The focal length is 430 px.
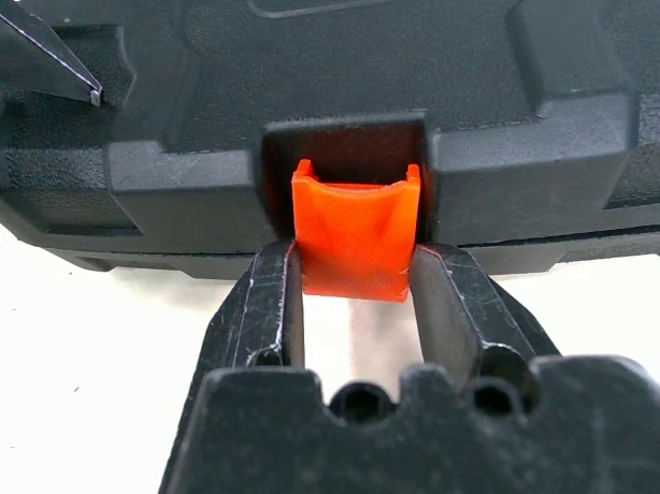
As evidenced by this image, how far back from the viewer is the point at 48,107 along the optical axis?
4.38 inches

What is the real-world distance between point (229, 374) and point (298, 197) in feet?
0.158

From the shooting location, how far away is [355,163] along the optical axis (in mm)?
97

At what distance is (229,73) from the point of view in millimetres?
105

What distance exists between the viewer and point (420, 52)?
9.8cm

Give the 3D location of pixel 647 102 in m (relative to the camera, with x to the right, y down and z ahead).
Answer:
(0.062, -0.028, 0.083)

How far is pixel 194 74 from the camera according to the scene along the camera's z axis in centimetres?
10.7

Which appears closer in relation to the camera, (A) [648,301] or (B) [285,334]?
(B) [285,334]

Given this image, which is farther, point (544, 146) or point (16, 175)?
point (16, 175)

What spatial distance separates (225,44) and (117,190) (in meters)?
0.048

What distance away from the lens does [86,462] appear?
0.401ft

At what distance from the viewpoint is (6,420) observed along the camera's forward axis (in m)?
0.133

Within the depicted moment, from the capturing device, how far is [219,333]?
67 millimetres

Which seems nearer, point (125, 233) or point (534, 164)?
point (534, 164)

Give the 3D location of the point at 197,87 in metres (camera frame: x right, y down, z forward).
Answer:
(-0.033, -0.040, 0.104)

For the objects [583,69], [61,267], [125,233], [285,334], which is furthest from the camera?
[61,267]

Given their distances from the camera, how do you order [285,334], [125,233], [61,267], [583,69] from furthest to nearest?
[61,267], [125,233], [583,69], [285,334]

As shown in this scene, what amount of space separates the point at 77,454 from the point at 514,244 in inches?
5.39

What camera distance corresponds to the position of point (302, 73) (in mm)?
100

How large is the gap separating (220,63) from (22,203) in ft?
0.212

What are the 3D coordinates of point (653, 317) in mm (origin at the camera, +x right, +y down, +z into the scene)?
(93, 20, 122)

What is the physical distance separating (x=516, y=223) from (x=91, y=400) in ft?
0.445

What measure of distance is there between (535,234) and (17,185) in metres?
0.130
